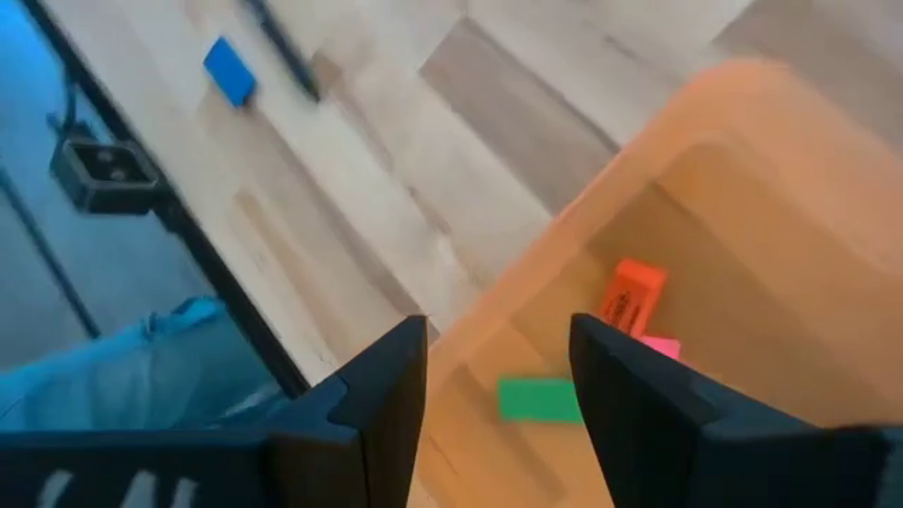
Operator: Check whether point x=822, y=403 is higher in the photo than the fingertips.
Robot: no
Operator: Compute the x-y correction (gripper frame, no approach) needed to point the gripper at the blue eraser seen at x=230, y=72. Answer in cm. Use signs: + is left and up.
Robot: (16.0, 6.2)
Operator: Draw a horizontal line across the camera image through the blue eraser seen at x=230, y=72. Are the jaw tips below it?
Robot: yes
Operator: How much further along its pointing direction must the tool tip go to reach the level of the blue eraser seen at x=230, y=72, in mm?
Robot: 222
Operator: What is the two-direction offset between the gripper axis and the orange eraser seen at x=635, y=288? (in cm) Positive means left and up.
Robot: (-6.6, -2.8)
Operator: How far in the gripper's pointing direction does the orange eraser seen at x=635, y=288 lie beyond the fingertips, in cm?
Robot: 8.5
